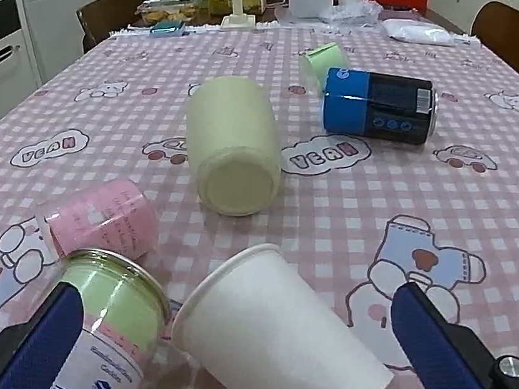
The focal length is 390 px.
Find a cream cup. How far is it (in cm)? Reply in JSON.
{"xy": [233, 147], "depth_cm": 26.5}
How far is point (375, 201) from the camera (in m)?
0.307
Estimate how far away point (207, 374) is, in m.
0.196
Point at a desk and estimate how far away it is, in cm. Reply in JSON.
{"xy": [518, 221], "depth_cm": 26.7}
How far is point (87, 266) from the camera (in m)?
0.175
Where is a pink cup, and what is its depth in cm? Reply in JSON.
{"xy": [105, 215], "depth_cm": 23.0}
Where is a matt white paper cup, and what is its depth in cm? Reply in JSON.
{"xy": [280, 359], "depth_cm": 14.6}
